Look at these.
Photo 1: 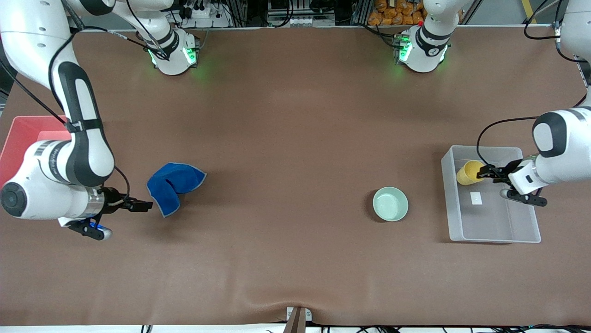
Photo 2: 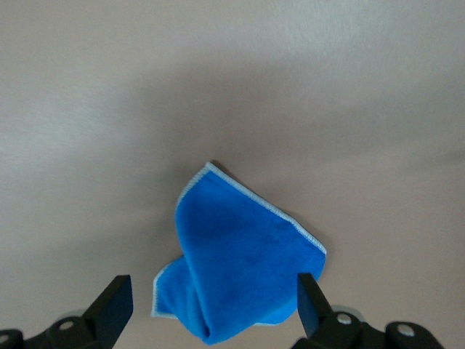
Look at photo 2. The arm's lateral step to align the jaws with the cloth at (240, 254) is 0.017 metres right.
